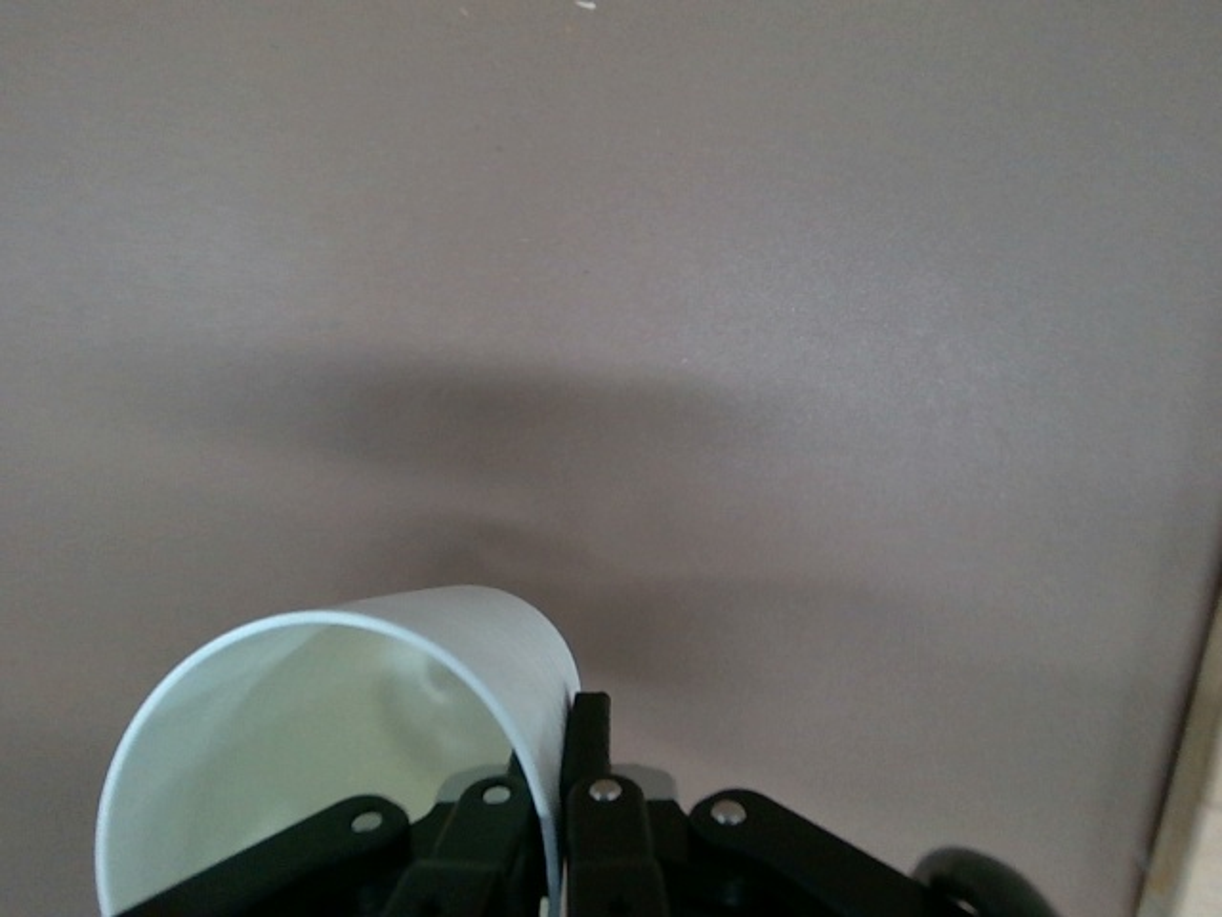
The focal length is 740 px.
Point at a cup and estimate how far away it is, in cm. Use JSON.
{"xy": [388, 696], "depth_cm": 19.0}
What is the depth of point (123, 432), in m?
0.261
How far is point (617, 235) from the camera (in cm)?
23.8
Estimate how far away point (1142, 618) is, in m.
0.234
